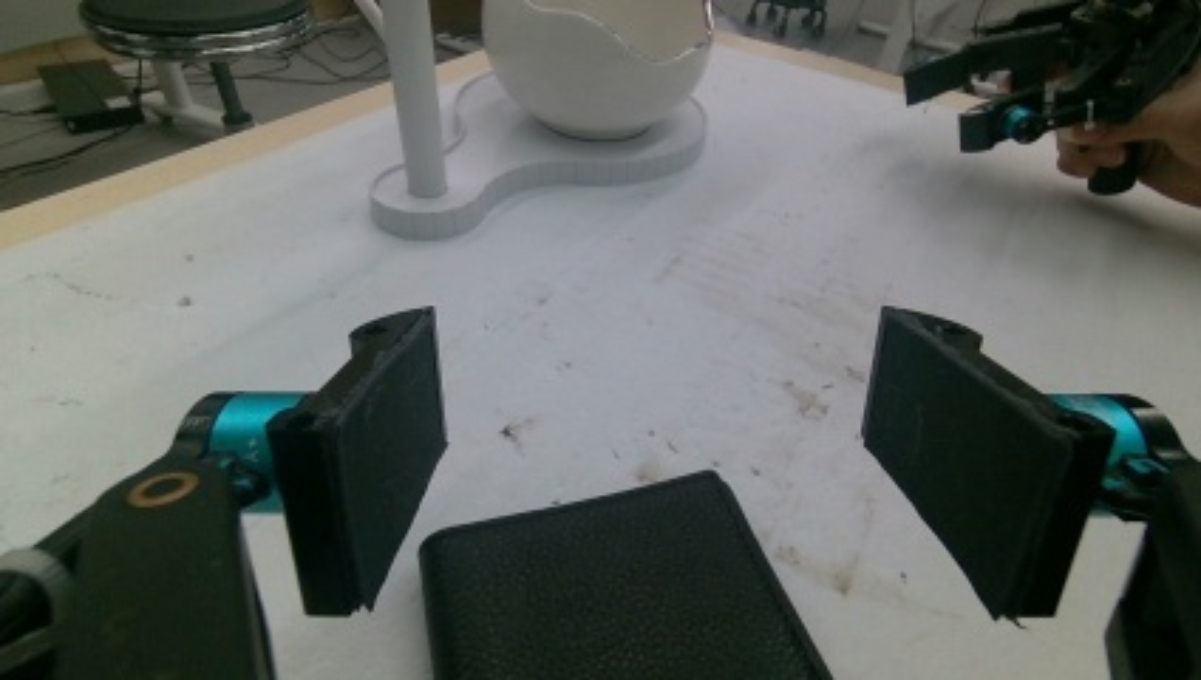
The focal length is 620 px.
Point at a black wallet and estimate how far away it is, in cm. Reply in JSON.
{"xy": [610, 587], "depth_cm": 16.2}
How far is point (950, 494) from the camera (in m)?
0.086
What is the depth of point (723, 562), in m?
0.170
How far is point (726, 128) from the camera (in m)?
0.440
